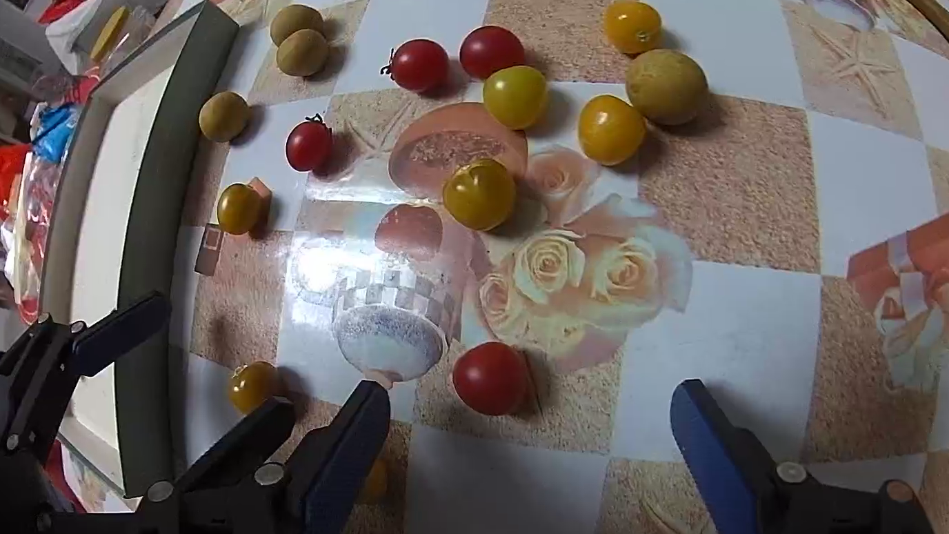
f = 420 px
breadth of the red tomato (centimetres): 2.1
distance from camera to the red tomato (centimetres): 11.4
